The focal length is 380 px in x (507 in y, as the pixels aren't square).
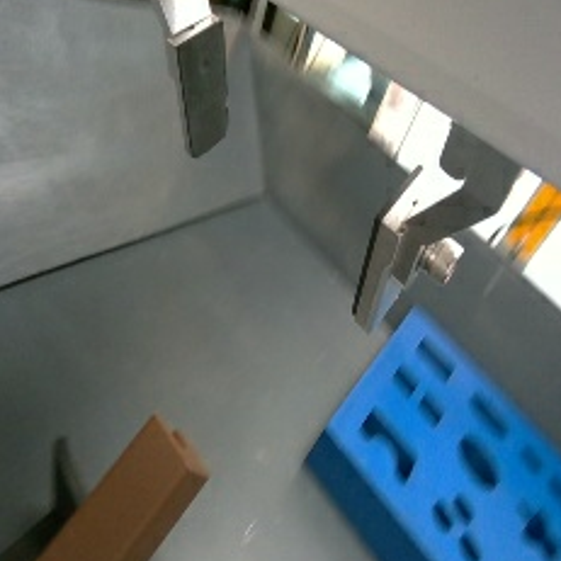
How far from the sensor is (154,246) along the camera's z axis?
1.467 ft

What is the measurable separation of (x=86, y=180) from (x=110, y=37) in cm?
13.3

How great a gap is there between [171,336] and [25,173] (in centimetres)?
18.0

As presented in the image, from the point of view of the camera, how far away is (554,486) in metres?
0.420

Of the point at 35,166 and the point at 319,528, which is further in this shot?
the point at 35,166

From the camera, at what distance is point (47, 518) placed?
244mm

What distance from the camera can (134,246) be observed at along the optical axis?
1.425ft

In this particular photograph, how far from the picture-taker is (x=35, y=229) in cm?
35.1

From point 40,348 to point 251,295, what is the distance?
231 mm

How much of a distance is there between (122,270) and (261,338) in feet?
0.534

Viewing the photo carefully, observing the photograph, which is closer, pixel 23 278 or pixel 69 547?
pixel 69 547

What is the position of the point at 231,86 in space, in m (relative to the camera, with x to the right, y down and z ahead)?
(-0.073, -0.218, 0.565)

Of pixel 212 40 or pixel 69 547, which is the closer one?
pixel 212 40

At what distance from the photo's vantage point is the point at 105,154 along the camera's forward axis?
1.343ft

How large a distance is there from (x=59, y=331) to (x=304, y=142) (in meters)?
0.387

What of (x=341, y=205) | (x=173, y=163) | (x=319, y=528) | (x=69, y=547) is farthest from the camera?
(x=341, y=205)

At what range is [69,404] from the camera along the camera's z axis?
0.300m

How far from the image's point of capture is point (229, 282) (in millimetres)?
464

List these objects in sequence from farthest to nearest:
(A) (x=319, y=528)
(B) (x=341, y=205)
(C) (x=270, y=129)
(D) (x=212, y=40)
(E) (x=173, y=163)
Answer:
(C) (x=270, y=129) > (B) (x=341, y=205) > (E) (x=173, y=163) > (A) (x=319, y=528) > (D) (x=212, y=40)

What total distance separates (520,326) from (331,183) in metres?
0.276

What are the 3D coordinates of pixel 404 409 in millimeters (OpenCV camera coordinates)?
(124, 97, 383)

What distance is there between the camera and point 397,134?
21.50 inches

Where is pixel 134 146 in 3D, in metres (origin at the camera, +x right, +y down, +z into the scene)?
(-0.171, -0.118, 0.437)
